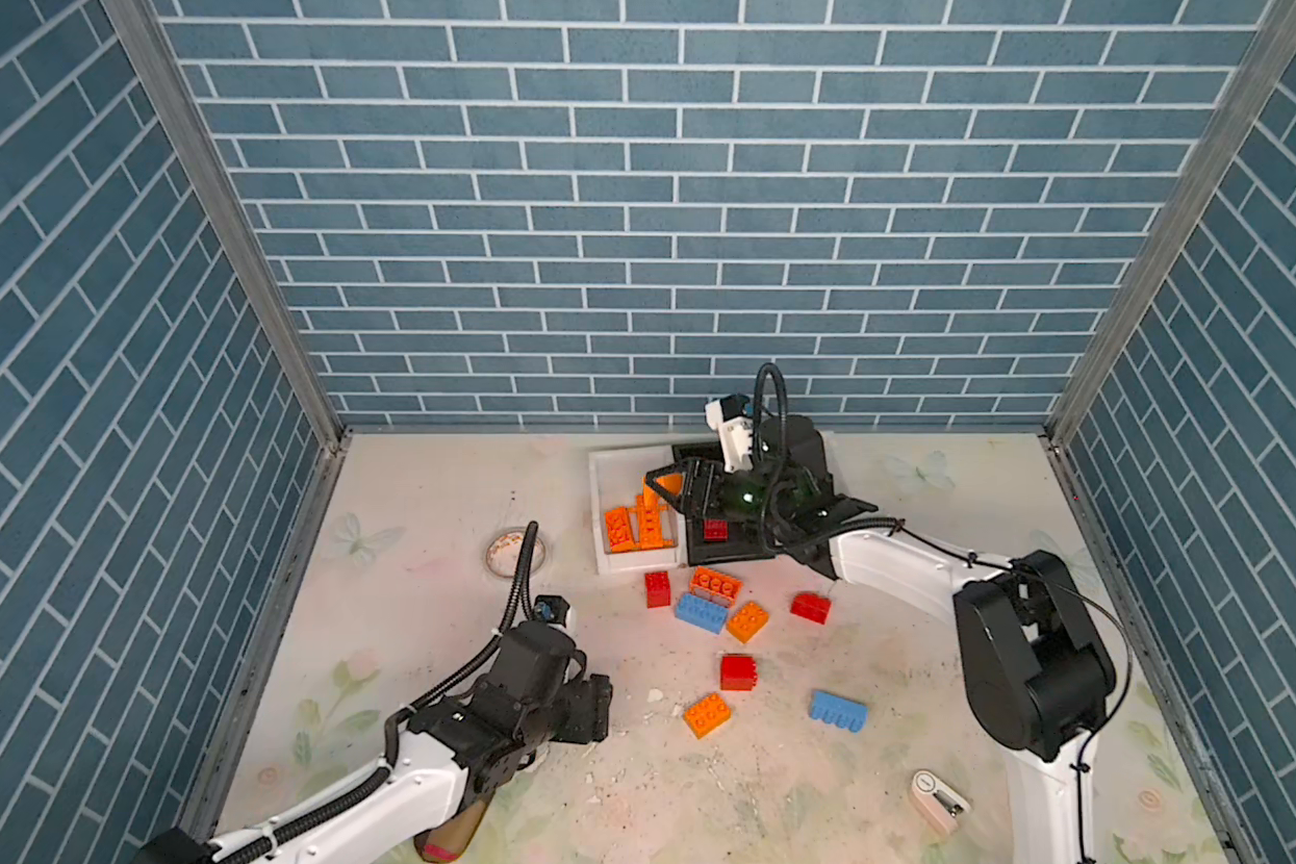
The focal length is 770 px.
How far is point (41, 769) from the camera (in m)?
0.69
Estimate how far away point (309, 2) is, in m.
0.80
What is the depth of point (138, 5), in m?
0.78
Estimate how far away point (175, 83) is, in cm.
84.4
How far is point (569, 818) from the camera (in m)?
0.85
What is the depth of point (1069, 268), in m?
1.05
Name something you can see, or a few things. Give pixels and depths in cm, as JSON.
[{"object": "white pink small device", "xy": [937, 799], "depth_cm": 84.8}, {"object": "small orange lego square", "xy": [748, 620], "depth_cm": 99.3}, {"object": "red curved lego", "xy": [803, 605], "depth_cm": 100.5}]
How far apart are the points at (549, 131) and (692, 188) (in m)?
0.18
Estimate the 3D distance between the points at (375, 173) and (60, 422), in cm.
44.9
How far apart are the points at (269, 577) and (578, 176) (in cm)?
70.4
